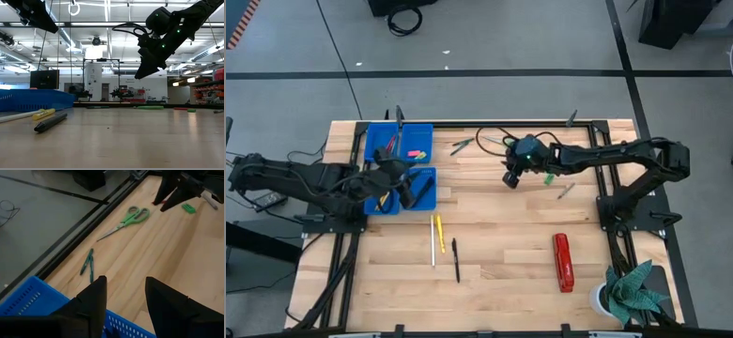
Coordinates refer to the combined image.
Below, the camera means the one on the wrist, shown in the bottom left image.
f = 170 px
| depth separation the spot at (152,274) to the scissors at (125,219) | 5 inches |
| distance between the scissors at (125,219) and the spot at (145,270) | 8 inches |
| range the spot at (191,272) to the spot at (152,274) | 3 inches |
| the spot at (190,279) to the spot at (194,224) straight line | 7 inches |
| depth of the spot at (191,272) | 15 inches |
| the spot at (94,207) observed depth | 85 inches |
